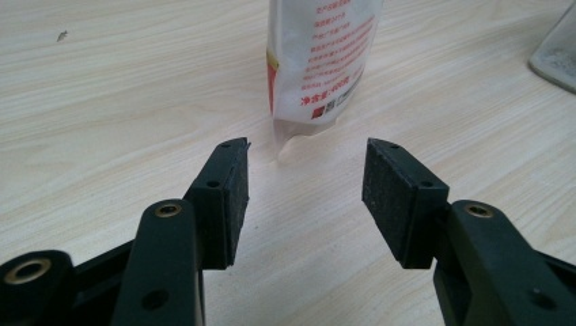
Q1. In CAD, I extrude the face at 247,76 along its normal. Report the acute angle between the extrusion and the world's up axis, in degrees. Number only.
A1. 0

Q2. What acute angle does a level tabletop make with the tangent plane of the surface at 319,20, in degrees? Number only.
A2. 89

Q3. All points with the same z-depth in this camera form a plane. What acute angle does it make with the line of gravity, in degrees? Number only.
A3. 53

